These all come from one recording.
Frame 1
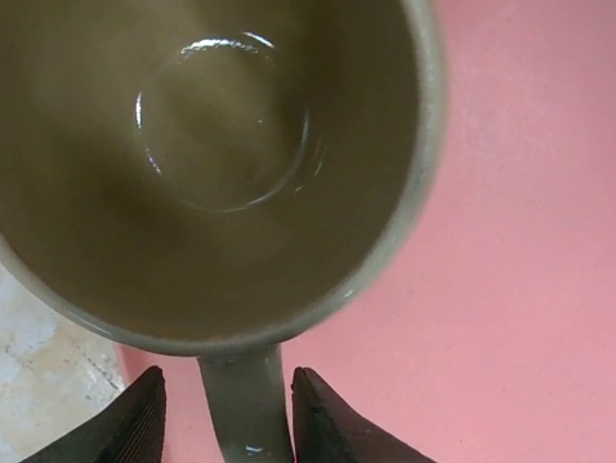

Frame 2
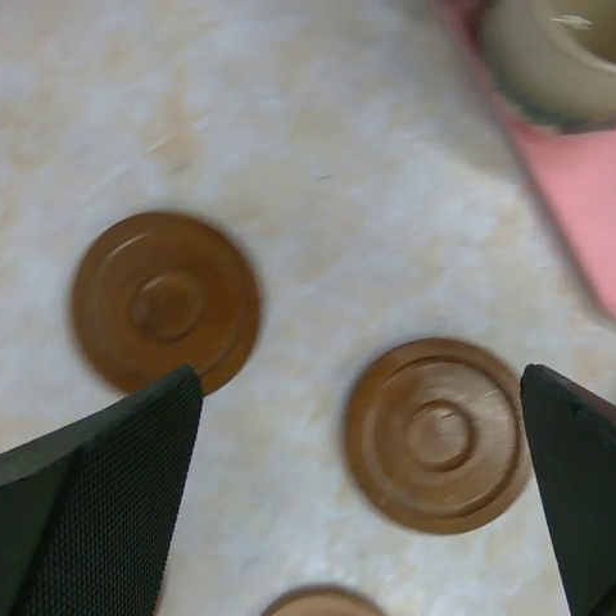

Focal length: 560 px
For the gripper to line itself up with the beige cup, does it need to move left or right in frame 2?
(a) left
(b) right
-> b
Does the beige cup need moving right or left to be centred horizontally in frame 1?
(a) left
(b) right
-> b
